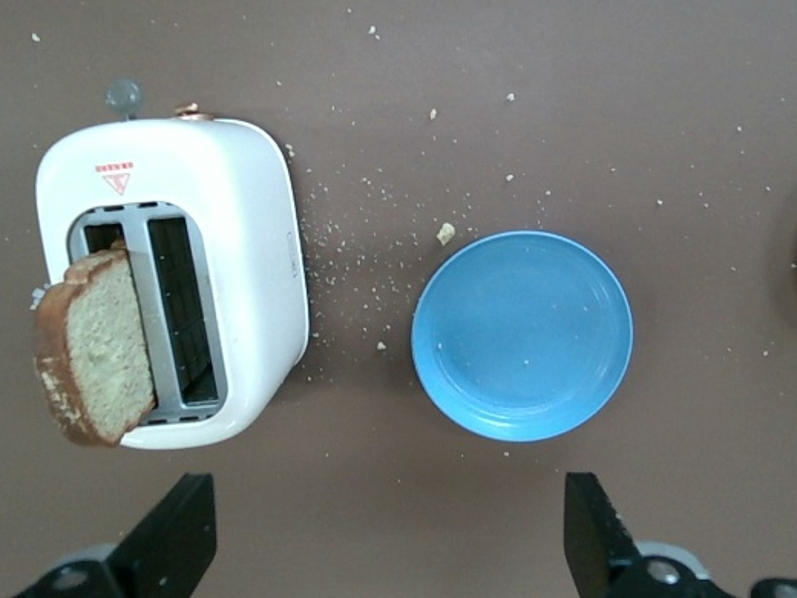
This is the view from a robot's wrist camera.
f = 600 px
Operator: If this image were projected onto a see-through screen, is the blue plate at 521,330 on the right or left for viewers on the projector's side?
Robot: right
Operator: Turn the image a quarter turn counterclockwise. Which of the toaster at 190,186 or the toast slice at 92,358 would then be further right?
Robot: the toast slice
